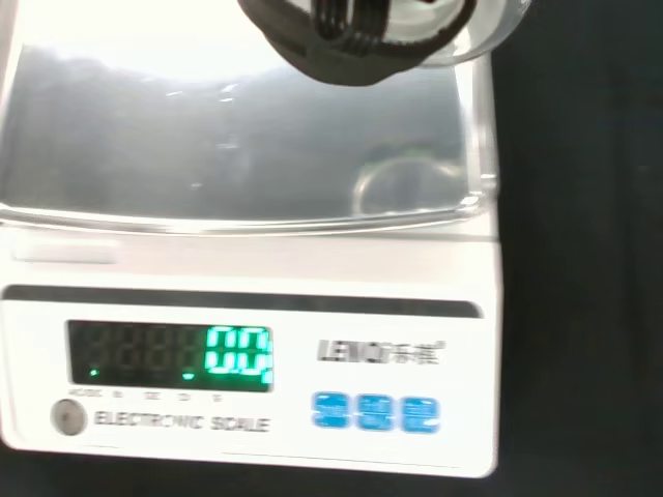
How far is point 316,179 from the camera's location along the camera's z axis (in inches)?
8.93

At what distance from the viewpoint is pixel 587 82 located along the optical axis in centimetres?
26.5

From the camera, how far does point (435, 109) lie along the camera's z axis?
0.758 feet

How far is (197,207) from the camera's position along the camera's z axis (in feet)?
0.74

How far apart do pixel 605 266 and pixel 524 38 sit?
10.1 cm

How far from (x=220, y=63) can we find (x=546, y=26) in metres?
0.14

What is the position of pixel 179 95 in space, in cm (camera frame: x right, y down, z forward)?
(-5.9, -5.9, 24.2)

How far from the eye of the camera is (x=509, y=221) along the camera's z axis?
0.26 m

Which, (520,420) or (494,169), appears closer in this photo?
(494,169)

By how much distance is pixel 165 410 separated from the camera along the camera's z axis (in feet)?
0.80

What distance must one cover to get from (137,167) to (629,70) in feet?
0.66

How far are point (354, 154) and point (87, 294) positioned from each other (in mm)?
112

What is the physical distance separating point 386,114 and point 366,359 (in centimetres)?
9.1

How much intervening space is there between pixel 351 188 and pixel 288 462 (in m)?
0.11

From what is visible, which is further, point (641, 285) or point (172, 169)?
point (641, 285)

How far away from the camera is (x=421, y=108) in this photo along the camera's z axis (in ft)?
0.76

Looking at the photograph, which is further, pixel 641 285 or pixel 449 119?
pixel 641 285

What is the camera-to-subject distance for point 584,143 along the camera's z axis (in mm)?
264

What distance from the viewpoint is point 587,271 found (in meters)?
0.26

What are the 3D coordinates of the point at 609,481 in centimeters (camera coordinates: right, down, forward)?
(10.8, 9.2, 25.2)

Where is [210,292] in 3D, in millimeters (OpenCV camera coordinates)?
(-46, 16, 233)
